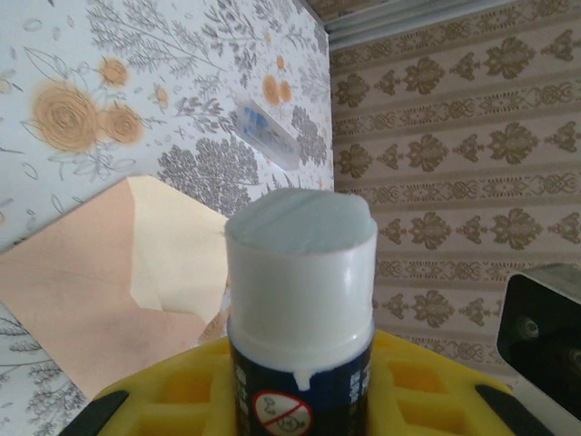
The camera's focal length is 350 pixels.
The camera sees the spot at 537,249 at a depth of 56 centimetres.
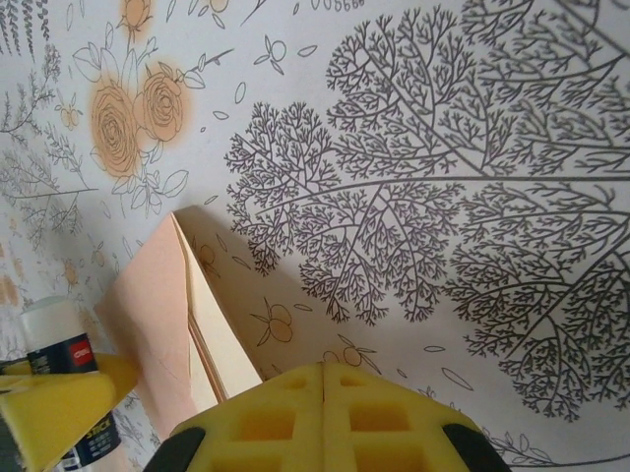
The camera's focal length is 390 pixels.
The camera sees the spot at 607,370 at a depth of 8 centimetres.
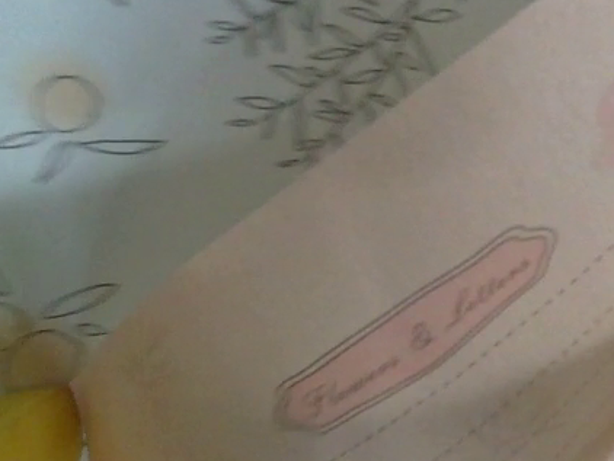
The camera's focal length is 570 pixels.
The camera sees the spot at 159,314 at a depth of 10 centimetres.
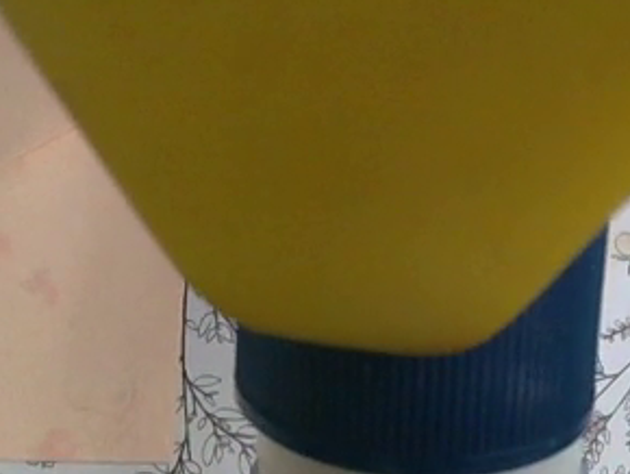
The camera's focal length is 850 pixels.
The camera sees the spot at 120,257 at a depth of 22 centimetres.
